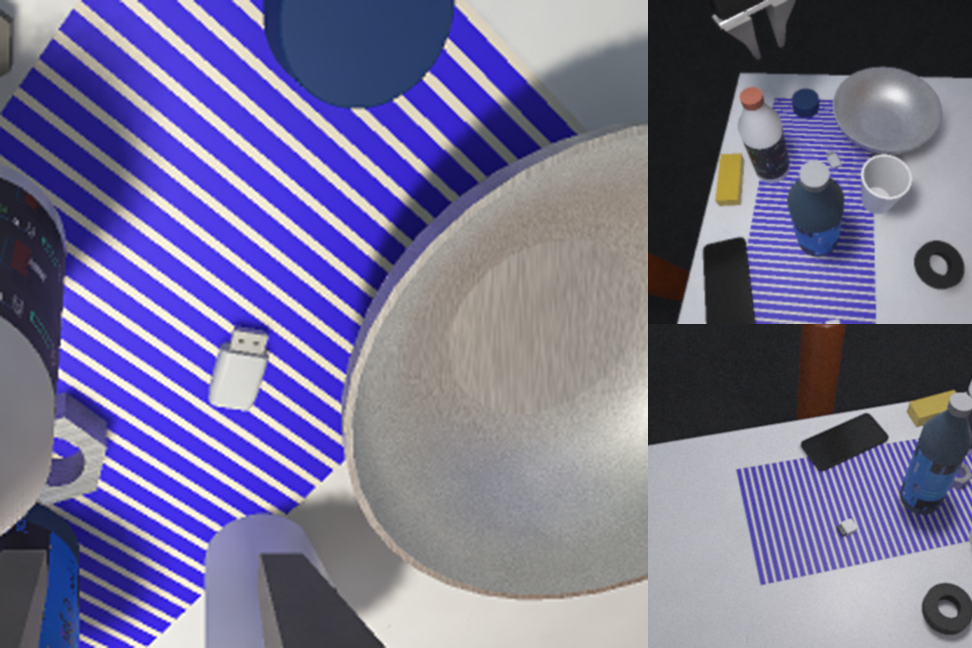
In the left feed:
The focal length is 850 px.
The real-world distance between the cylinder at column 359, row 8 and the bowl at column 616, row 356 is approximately 19.7 cm.
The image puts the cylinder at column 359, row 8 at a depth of 27.5 cm.
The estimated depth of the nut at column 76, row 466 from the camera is 34.4 cm.
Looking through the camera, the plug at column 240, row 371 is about 34.4 cm away.
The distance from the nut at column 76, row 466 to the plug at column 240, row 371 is 8.1 cm.
